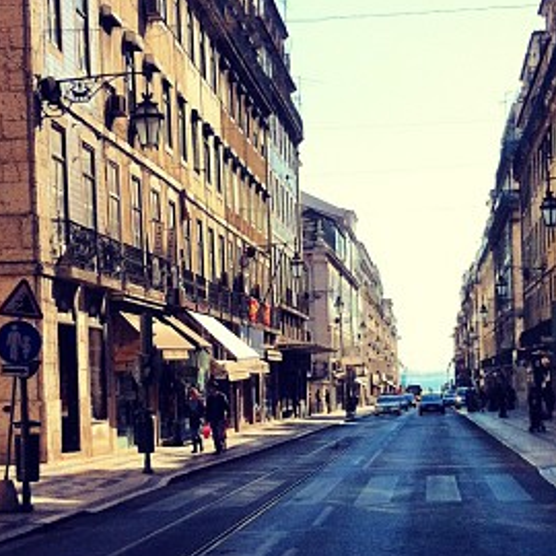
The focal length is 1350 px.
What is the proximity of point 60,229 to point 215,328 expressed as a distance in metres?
16.1

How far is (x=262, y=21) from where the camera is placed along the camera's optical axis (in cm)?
6888

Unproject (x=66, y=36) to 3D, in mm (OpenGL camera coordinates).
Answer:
(-5010, 5758, -32756)

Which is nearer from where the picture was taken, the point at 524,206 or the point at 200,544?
the point at 200,544

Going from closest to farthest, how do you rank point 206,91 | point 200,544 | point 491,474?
point 200,544
point 491,474
point 206,91

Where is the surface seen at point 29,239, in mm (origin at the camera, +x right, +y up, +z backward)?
(-5250, 800, -29072)

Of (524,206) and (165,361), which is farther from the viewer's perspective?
(524,206)

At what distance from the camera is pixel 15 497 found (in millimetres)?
18699

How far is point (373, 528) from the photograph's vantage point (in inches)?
606

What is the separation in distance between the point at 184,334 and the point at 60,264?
1125cm

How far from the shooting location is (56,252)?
30501 mm

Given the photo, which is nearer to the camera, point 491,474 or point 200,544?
point 200,544

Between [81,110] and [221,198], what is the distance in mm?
22029

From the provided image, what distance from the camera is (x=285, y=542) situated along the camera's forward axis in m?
14.2

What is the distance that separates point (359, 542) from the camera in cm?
1397

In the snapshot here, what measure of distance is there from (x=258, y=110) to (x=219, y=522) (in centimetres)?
5256

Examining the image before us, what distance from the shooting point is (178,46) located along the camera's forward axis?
46665 mm

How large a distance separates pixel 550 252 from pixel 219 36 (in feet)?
60.8

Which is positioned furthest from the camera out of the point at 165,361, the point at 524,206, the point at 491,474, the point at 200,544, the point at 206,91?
the point at 524,206

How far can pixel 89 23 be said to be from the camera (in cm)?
3489

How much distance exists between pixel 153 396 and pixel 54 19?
1336 cm

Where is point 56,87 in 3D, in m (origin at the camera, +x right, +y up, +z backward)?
(-4.83, 4.16, -30.05)

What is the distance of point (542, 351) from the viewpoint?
58238 mm
